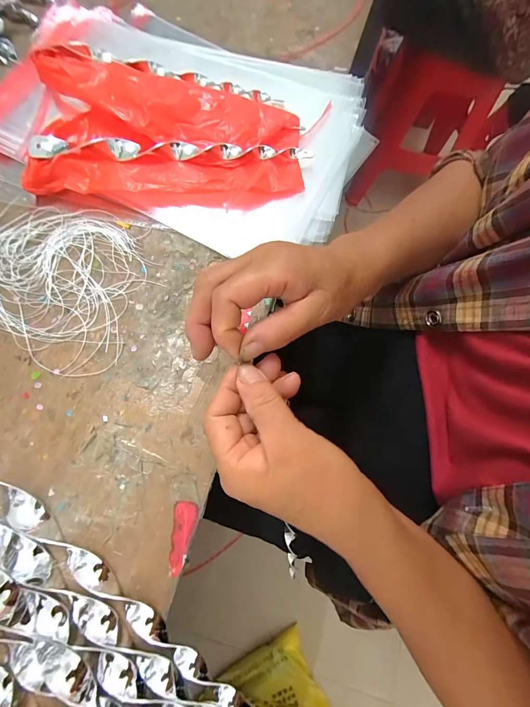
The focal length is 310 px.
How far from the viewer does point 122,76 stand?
1.106ft

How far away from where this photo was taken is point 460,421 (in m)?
0.23

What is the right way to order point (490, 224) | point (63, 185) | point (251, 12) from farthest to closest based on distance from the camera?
point (251, 12) > point (63, 185) > point (490, 224)

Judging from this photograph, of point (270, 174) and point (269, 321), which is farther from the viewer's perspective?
point (270, 174)

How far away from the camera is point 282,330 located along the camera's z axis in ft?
0.62

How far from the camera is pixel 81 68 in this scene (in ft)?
1.10

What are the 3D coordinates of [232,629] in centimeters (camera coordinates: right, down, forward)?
(-8.8, 75.7, 84.3)

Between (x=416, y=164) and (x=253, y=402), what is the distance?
136.7 centimetres

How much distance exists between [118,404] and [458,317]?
11.08 inches

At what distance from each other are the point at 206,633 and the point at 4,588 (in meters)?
0.88

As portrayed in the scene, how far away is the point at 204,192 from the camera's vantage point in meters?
0.31

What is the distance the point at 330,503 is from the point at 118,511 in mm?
168

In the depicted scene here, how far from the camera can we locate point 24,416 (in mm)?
256

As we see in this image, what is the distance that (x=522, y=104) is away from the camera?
1.10 m

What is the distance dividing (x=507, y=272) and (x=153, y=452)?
285 mm

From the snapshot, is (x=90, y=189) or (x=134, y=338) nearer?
(x=134, y=338)

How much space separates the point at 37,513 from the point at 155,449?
87 mm

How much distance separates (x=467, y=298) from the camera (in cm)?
22.5

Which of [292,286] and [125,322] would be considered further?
[125,322]

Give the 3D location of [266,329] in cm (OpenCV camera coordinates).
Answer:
(0.1, -1.5, 18.9)

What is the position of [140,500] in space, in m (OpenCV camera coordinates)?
(-0.097, 0.114, 0.239)

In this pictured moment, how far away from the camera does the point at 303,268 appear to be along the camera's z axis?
0.595 ft

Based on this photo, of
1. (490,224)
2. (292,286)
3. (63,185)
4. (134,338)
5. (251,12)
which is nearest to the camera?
(292,286)
